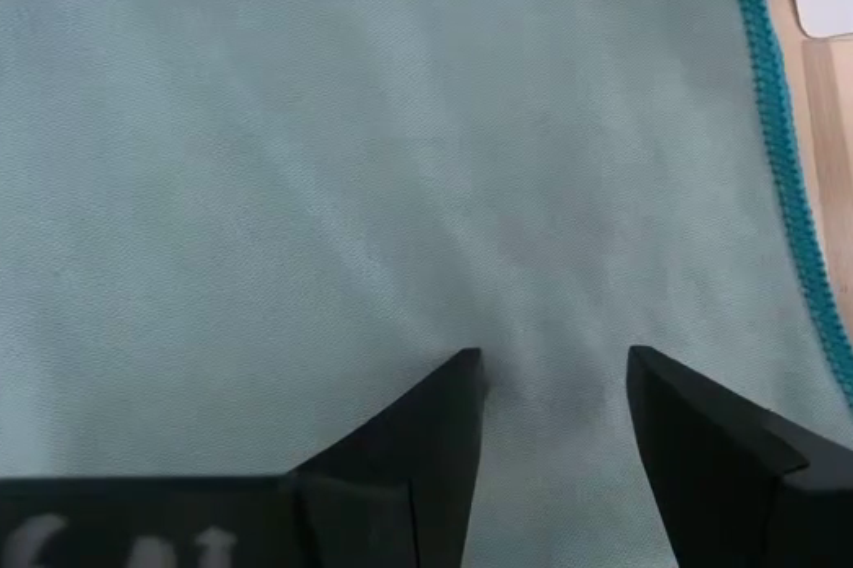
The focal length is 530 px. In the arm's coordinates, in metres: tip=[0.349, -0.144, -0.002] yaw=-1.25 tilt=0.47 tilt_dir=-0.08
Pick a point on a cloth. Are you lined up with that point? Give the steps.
Cloth: pixel (545, 372)
Spot straight below the gripper: (547, 371)
Error right in the image ≈ 0.000 m
Error up in the image ≈ 0.000 m
Image right, in the arm's axes = (cos(yaw), sin(yaw)) = (cos(-1.25), sin(-1.25)) = (0.315, -0.949)
Image up, in the arm's axes = (-sin(yaw), cos(yaw)) = (0.949, 0.315)
Move = error right × image right + error up × image up = 0.000 × (0.315, -0.949) + 0.000 × (0.949, 0.315) = (0.000, 0.000) m
Goal = tip + move = (0.349, -0.144) + (0.000, 0.000) = (0.349, -0.144) m
Length of the move = √(0.000² + 0.000²) = 0.000 m
Lined up (within 0.02 m)? 0.000 < 0.02, so yes
